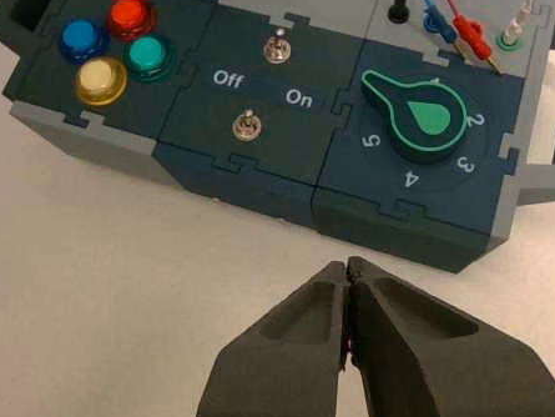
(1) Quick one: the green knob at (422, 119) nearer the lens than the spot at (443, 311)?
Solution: no
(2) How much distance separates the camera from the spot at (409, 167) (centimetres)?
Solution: approx. 29.5 cm
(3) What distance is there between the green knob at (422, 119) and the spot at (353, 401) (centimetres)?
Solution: approx. 18.9 cm
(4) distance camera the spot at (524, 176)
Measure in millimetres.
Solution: approx. 287 mm
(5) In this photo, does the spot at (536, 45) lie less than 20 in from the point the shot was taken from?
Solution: yes
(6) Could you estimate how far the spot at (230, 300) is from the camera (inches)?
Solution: approx. 14.7 in
